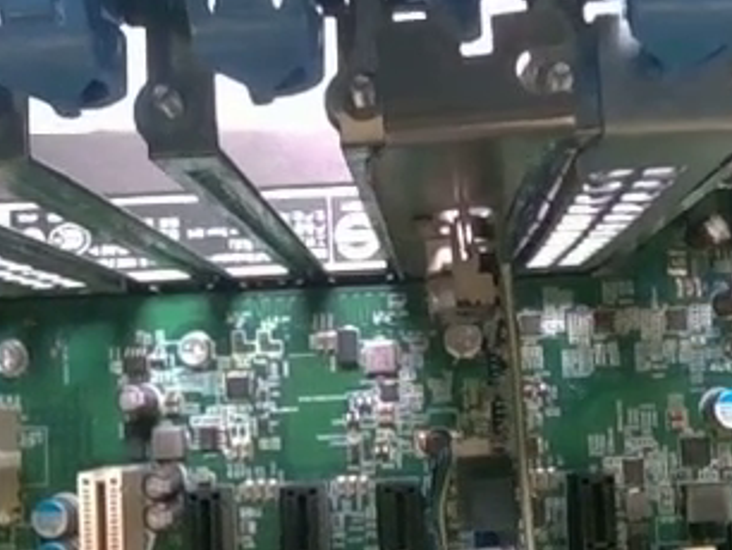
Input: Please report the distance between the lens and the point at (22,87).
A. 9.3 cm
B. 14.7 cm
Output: A.
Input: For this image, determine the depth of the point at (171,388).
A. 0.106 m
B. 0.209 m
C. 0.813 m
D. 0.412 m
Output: B.
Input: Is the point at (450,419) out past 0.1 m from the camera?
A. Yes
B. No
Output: A.
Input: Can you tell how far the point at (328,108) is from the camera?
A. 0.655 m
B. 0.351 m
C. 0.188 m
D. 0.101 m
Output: D.
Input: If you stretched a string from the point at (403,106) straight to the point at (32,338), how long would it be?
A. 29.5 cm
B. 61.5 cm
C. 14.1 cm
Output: C.
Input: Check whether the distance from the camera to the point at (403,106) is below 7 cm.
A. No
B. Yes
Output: A.
